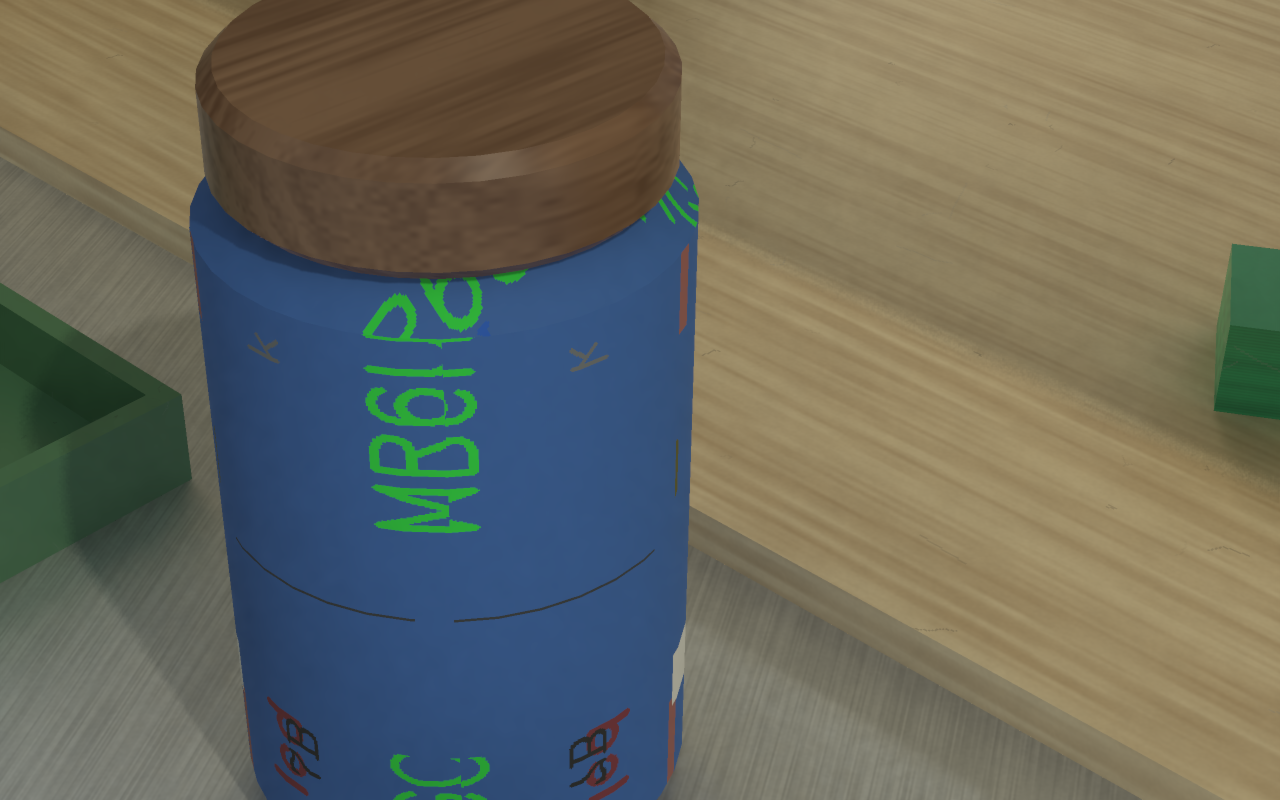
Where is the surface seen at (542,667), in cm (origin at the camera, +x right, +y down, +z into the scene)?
(-1.2, 3.3, 27.6)

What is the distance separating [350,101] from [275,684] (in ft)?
0.265

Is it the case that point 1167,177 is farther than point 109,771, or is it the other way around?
point 1167,177

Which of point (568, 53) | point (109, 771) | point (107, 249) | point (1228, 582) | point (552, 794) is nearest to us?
point (568, 53)

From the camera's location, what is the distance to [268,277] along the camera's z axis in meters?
0.252

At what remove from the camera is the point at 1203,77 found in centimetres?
48.8

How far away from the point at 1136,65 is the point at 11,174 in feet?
0.793

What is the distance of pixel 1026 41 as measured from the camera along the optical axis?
502 millimetres

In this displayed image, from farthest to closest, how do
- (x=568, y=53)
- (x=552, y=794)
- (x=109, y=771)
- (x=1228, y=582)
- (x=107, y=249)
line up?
(x=107, y=249), (x=1228, y=582), (x=109, y=771), (x=552, y=794), (x=568, y=53)

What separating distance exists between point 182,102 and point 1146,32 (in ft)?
0.703

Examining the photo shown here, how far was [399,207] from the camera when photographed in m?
0.239

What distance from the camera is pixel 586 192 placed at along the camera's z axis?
24.5 centimetres

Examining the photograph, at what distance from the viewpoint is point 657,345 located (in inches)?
10.34

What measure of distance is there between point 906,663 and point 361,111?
0.136m

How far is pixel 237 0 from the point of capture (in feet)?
1.689

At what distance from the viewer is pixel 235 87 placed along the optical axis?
0.823ft

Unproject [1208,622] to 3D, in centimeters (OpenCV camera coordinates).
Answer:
(8.5, 3.3, 33.6)

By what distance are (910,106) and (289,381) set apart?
0.248 meters

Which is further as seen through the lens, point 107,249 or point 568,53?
point 107,249

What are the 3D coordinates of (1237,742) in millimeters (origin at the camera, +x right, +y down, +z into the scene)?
(84, 48, 315)

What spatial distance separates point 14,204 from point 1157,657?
0.814ft

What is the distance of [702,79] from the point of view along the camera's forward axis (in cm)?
48.4
